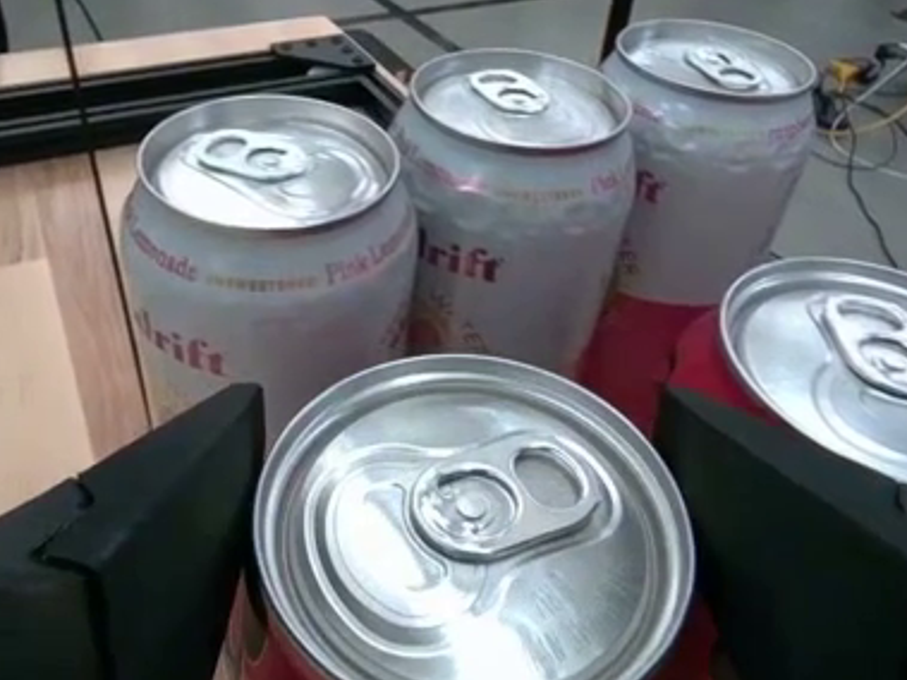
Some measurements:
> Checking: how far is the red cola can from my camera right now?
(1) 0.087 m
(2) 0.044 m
(1)
